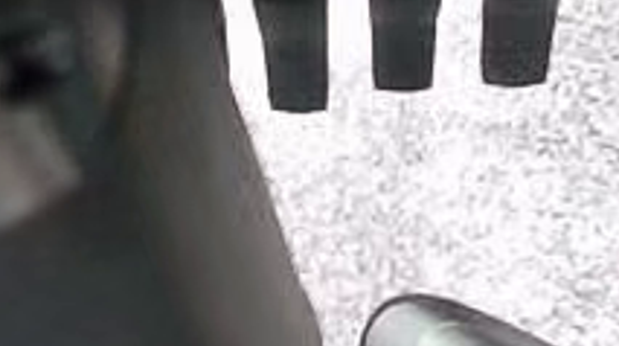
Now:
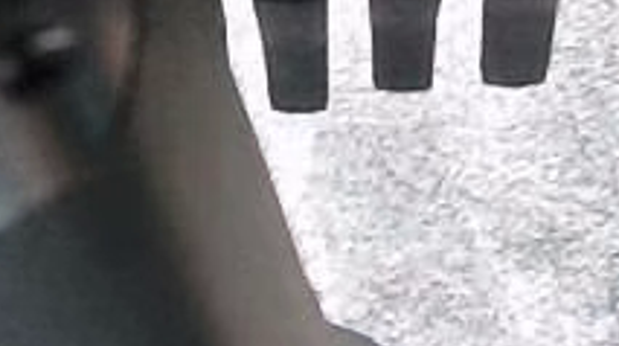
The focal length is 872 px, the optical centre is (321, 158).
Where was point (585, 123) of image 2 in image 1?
out of view
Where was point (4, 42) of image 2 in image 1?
on the gripper
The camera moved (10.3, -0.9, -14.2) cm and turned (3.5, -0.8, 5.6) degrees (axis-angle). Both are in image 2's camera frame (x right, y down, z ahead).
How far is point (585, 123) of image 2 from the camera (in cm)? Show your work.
In image 1: out of view, so can't triangulate
Depth: about 60.4 cm
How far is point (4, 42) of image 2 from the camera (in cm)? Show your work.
In image 1: it moves with the camera, so can't triangulate
Depth: about 5.5 cm
